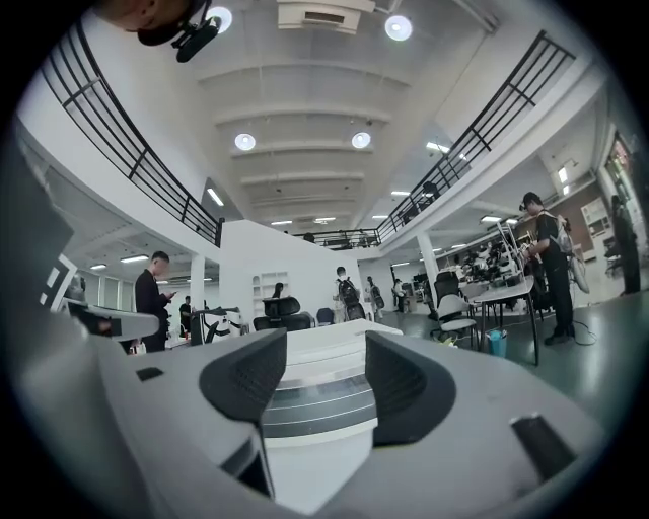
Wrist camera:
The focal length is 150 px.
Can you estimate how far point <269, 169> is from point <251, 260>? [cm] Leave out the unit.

421.1

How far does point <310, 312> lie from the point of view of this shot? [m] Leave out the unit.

3.952

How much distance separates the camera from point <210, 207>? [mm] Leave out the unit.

6184

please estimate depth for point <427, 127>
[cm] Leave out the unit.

314.2

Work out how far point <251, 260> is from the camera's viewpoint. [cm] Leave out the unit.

411.0

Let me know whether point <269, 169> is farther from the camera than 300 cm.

Yes

